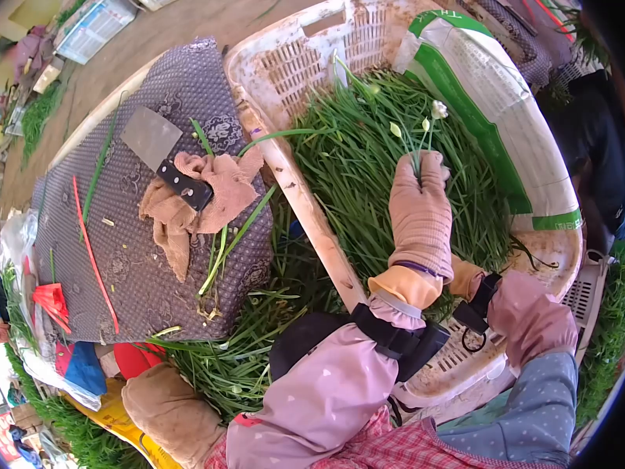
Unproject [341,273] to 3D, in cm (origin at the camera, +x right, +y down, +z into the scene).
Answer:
(3.5, 4.6, 28.2)

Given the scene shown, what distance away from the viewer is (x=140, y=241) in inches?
11.51

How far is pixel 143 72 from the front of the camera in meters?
0.321

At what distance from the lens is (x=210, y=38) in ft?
1.022

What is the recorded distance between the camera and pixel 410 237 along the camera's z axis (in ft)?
0.679

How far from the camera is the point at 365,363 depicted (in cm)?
17.9

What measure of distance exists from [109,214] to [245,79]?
0.342 meters

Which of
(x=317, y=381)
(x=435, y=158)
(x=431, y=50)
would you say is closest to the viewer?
(x=317, y=381)

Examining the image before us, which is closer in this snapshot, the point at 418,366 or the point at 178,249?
the point at 418,366

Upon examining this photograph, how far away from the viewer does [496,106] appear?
0.311 meters

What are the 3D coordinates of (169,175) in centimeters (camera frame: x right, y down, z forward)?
(-17.1, -7.1, 24.7)

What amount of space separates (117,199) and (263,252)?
0.878 feet

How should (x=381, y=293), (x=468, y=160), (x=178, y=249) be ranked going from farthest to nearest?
(x=468, y=160) → (x=178, y=249) → (x=381, y=293)

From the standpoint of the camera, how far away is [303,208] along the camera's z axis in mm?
288

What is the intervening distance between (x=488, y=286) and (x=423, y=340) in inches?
7.31

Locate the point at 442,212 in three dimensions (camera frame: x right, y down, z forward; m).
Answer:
(0.122, -0.019, 0.202)

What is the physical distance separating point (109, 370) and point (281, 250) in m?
1.247

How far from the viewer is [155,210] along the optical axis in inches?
9.46

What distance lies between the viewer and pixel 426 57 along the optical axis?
1.325 feet

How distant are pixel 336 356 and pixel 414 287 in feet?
0.285

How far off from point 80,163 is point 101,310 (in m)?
0.310

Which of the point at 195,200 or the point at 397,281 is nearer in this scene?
the point at 397,281

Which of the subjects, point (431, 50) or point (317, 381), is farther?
point (431, 50)
